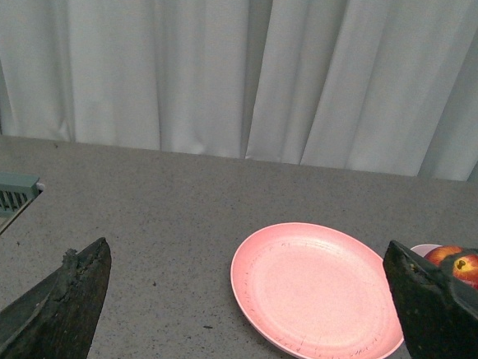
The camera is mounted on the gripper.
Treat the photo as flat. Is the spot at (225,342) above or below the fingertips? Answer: Below
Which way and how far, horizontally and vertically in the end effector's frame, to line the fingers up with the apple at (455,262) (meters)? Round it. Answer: 0.29 m to the right, 0.22 m down
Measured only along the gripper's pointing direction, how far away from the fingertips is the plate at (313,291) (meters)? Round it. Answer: 0.23 m
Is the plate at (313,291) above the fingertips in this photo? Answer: No
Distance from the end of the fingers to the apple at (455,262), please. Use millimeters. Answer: 433 mm
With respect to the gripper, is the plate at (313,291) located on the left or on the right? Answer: Right
